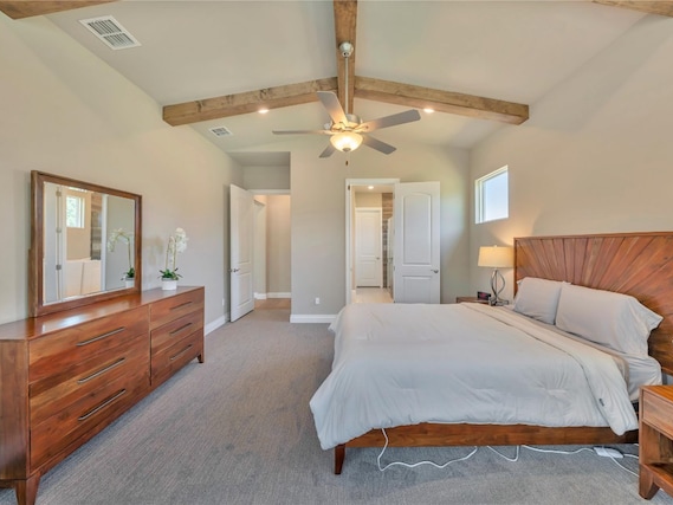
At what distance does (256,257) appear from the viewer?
6.98m

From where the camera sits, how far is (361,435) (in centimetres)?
167

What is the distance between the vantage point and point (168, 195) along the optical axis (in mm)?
3471

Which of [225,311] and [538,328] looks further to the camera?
[225,311]

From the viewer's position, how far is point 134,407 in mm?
2391

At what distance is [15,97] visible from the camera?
6.22 ft

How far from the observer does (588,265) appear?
234 cm

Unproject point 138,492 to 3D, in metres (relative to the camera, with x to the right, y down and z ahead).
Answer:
(-1.05, 1.28, 1.56)

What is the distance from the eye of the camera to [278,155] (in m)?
5.00

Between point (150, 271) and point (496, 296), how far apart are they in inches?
161

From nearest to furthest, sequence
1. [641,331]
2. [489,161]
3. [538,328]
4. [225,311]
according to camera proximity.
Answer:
[641,331]
[538,328]
[489,161]
[225,311]

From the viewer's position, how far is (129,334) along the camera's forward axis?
7.17 ft

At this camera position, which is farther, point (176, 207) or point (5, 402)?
point (176, 207)

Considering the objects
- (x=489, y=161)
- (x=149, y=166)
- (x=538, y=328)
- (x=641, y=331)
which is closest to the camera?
(x=641, y=331)

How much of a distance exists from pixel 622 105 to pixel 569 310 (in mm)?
1602

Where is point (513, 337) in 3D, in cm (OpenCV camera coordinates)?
(127, 61, 200)

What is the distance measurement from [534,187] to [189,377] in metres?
4.15

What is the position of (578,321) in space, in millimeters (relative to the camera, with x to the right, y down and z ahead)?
(1833, 516, 2100)

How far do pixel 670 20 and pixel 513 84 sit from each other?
1.14 m

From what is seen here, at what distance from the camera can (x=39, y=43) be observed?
2033 millimetres

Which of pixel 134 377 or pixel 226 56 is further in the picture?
pixel 226 56

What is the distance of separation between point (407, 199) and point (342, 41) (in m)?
2.56

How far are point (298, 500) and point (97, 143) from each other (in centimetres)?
305
